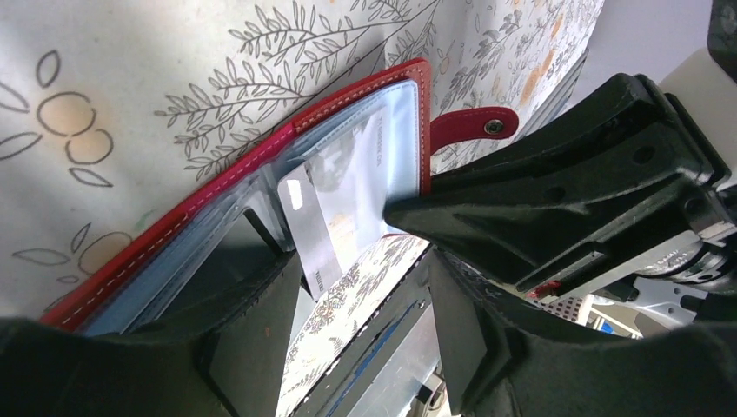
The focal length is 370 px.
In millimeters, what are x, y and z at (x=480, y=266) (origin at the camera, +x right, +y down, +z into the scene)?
(58, 28, 196)

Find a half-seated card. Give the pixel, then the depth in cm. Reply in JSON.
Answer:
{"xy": [304, 226], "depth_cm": 14.2}

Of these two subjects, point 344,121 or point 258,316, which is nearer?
point 258,316

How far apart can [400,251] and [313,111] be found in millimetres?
168

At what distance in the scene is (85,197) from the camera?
3.31 inches

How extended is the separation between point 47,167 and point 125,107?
0.020 m

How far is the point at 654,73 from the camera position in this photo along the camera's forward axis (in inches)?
19.95

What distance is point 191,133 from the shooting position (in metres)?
0.098

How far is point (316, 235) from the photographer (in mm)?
152

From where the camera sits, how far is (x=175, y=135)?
0.095m

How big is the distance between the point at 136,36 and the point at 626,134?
0.178 metres

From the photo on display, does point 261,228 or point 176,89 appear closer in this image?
point 176,89

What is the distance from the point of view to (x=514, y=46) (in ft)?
0.904

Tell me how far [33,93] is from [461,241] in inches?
6.60

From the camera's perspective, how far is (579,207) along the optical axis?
0.483ft

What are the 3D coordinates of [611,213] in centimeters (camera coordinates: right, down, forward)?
(9.4, 0.0, 14.4)

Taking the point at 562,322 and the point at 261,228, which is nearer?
the point at 562,322

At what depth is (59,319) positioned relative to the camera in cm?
9.1
